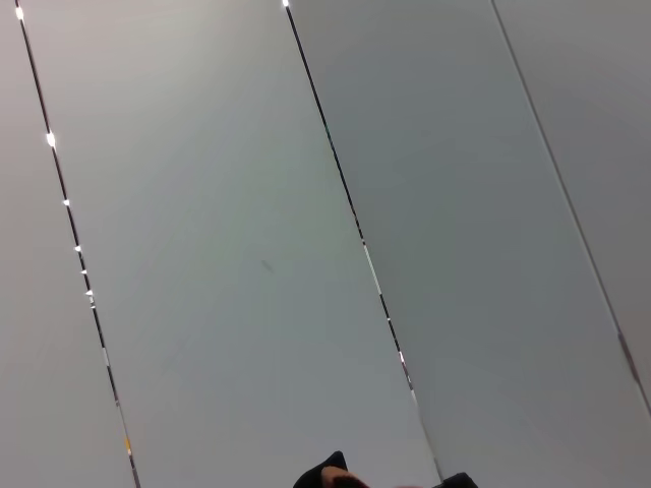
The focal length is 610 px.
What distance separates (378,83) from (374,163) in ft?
0.36

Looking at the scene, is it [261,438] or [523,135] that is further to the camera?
[261,438]

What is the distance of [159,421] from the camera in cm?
78.9

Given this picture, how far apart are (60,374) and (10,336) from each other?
0.245ft

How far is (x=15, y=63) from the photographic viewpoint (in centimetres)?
83.6

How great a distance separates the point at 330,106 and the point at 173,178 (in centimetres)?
27.3

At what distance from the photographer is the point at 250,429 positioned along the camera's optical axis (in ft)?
2.71

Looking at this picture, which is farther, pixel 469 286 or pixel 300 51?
pixel 300 51

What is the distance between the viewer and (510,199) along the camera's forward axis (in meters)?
0.68

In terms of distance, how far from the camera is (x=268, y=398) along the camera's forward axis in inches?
33.21

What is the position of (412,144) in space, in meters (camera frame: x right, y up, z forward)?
(0.105, 0.132, 0.808)

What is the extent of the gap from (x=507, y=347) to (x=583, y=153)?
0.791ft

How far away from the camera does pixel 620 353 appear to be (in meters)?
0.58

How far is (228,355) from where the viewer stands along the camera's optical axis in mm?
836

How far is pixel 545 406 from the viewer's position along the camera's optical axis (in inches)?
26.50

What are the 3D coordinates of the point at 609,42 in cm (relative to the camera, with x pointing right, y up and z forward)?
(24.5, 18.0, 54.9)

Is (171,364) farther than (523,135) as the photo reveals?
Yes

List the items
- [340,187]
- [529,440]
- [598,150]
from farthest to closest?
1. [340,187]
2. [529,440]
3. [598,150]

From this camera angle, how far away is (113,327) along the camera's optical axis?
791mm

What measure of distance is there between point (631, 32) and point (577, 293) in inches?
9.69

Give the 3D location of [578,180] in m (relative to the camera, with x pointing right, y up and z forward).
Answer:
(0.237, 0.063, 0.599)

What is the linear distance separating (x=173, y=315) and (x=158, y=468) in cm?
19.1

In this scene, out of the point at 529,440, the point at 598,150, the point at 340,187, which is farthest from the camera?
the point at 340,187
